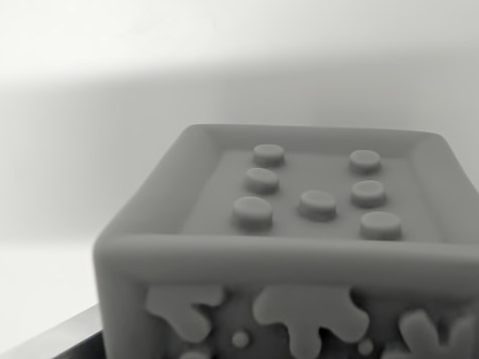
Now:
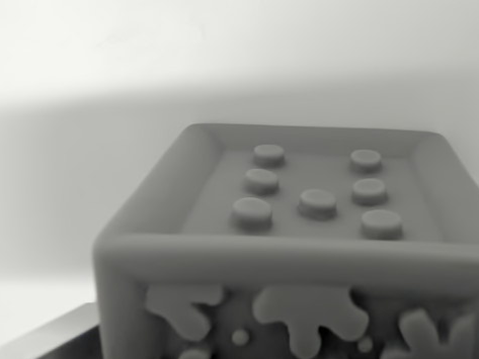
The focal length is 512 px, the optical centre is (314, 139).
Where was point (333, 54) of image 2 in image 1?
[331, 44]
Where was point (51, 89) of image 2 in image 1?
[81, 75]
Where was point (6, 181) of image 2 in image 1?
[40, 158]
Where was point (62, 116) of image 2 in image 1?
[91, 100]
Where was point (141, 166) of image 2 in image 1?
[160, 144]
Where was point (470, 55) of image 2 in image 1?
[451, 45]
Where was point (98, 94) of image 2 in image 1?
[123, 80]
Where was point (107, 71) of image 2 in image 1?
[131, 59]
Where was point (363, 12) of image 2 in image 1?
[357, 7]
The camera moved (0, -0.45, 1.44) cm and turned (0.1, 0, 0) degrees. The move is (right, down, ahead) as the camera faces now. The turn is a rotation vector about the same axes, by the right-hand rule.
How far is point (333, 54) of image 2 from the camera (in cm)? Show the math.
Match in image 1: (331, 44)
Lens distortion: small
With the camera's turn undone = (331, 44) rotated by (-0.1, 0, 0) degrees = (331, 45)
Shift in y = 45 - 54 = -9 px, too small to triangulate
Depth by eye: about 10.7 cm
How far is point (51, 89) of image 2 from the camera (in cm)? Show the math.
Match in image 1: (81, 75)
Lens distortion: small
With the camera's turn undone = (81, 75) rotated by (-0.1, 0, 0) degrees = (81, 76)
Shift in x = 81 - 51 = 30 px
Pixels from centre = 81 - 314 = -233 px
Depth = (focal length * move right - pixels from centre * move ahead) / shift = (512 * 0 - (-233) * 1.44) / 30 = (0 - (-335.52)) / 30 = 335.52 / 30 = 11.2 cm
